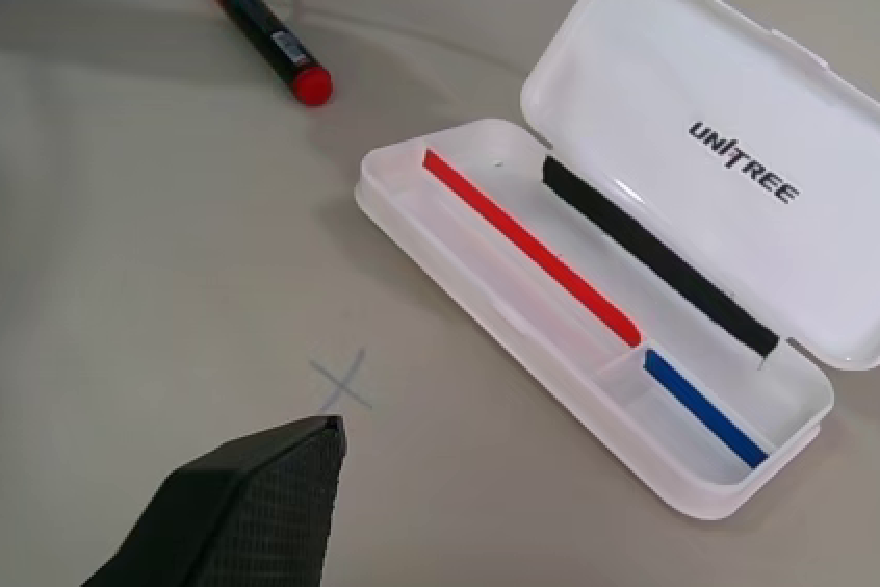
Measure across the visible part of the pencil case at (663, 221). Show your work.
Real size ≈ 14.3 cm
Opposite edges: (525, 365), (820, 60)
Size in the image = √((820 - 525)² + (365 - 60)²) = 424 px
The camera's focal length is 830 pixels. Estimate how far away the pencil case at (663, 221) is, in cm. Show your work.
Distance from the camera = focal length × real size / size in the image = 830 × 14.3 / 424 = 28.0 cm
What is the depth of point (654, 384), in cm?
29.7
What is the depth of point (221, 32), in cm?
39.3
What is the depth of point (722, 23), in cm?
28.6
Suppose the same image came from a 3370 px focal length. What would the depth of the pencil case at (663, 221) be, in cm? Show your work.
Distance from the camera = focal length × real size / size in the image = 3370 × 14.3 / 424 = 113.7 cm
